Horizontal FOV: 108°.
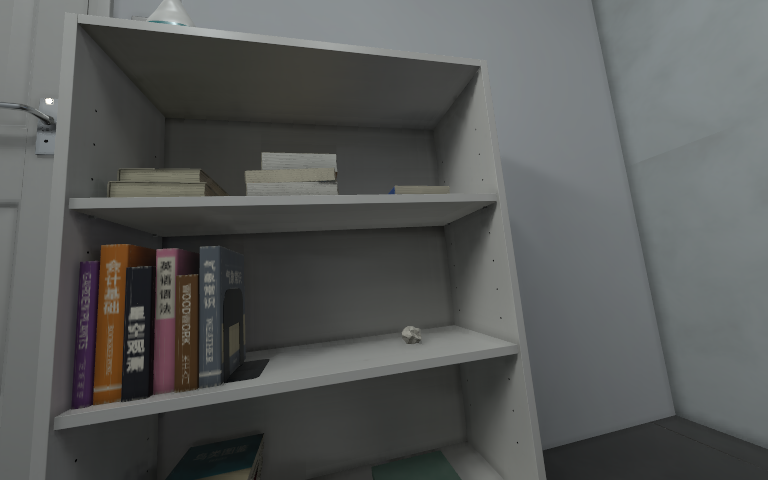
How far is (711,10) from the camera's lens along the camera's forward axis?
86.2 cm

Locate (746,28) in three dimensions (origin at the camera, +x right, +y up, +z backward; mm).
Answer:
(1023, 597, -795)

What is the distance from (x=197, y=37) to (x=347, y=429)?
3.046ft

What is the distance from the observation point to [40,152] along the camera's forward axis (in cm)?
68.7

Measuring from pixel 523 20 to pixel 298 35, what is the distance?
2.889ft

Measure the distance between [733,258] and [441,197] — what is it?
97.0 centimetres

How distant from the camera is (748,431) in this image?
2.721 feet

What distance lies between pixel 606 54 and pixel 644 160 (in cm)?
48.9

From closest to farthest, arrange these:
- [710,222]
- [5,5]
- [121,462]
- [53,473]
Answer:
1. [53,473]
2. [121,462]
3. [5,5]
4. [710,222]

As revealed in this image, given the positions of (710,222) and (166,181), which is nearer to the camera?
(166,181)

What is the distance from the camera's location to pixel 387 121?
0.853 metres

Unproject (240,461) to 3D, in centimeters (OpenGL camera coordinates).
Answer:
(-28.6, -44.2, -56.2)

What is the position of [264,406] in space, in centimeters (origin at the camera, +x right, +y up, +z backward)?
(-29.7, -41.4, -70.0)

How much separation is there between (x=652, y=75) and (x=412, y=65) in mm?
1005

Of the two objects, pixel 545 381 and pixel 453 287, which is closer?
pixel 453 287

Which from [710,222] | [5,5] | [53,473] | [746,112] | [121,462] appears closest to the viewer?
[53,473]

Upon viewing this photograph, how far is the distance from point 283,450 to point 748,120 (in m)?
1.548

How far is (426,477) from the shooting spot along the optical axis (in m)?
0.583

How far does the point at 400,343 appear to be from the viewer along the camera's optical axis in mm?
667

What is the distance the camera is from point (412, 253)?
846 millimetres

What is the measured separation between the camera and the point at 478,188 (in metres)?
0.687

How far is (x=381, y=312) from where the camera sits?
79.9cm

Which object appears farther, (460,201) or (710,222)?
(710,222)
